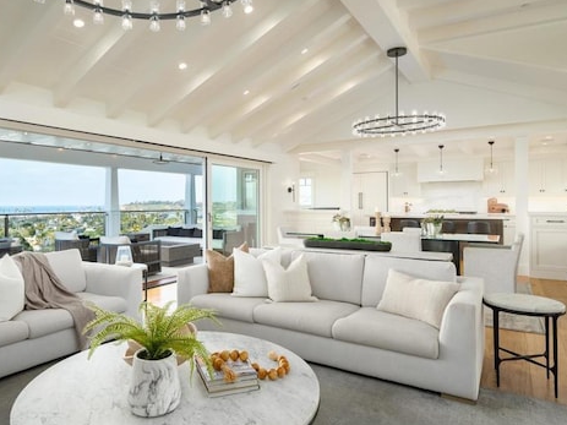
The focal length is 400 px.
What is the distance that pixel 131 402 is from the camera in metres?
1.60

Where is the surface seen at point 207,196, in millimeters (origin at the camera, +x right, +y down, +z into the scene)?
(-1366, -285, 6931)

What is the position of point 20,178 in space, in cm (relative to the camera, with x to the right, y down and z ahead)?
(-553, -72, 776)

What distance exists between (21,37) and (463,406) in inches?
171

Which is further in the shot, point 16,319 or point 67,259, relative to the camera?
point 67,259

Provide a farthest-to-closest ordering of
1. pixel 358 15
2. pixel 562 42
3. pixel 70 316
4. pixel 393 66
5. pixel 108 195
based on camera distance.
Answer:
pixel 108 195 → pixel 393 66 → pixel 562 42 → pixel 358 15 → pixel 70 316

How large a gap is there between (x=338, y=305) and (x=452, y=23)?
14.5 ft

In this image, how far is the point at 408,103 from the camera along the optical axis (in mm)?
7692

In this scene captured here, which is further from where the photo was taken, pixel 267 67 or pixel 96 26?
pixel 267 67

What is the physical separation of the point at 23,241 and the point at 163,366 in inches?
259

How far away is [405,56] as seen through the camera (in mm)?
6050

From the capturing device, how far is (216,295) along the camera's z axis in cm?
370

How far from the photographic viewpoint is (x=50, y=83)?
4090 mm

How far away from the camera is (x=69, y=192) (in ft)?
28.5

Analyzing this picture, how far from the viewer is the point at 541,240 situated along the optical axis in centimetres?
706

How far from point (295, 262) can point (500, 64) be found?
4588mm

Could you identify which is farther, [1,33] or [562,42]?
[562,42]

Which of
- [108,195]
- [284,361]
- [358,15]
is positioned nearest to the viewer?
[284,361]

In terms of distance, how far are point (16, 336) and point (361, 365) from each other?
2525 mm

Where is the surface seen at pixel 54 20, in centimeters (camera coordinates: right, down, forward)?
(-187, -157, 303)

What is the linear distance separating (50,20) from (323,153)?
7.90m

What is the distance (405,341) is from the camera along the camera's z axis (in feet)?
8.98

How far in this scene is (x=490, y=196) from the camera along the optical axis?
10.7m
